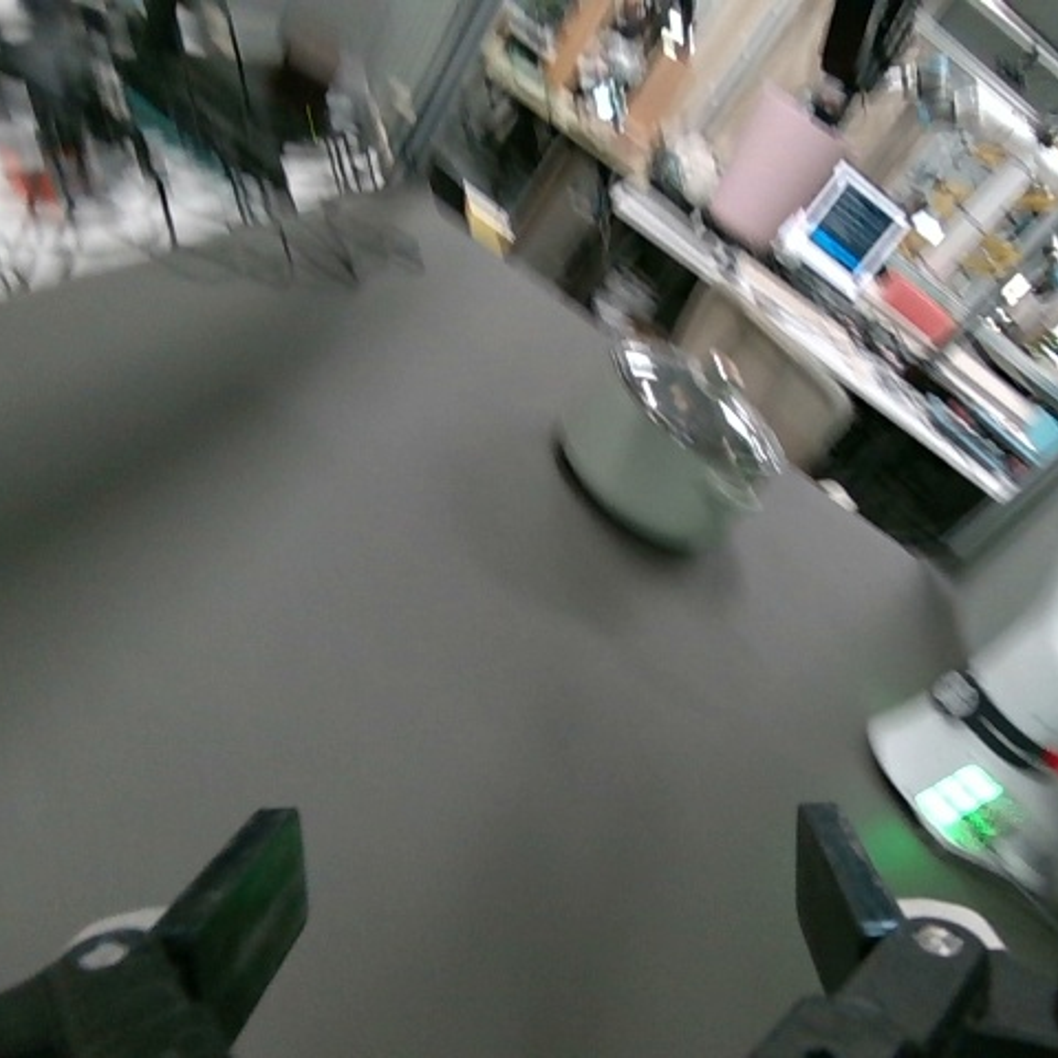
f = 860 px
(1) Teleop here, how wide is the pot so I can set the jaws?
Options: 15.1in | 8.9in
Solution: 8.9in
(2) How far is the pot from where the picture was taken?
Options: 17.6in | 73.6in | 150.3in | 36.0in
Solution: 36.0in
